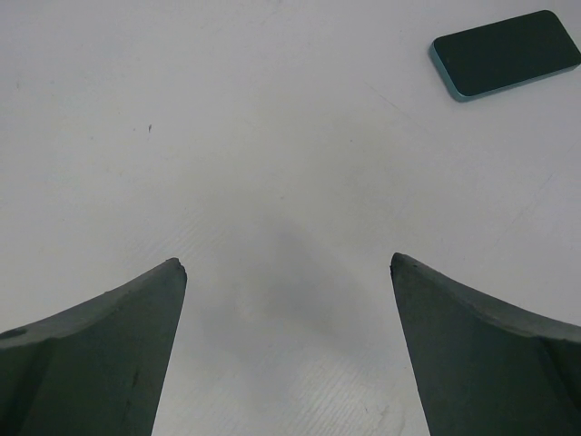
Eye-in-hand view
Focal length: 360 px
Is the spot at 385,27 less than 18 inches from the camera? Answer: yes
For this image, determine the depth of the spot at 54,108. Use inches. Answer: 12.4 inches
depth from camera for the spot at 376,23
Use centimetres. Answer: 35.8 centimetres
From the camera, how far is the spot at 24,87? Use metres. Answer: 0.319 metres
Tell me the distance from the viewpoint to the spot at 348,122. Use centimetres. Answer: 32.6 centimetres
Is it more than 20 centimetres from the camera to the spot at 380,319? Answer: yes
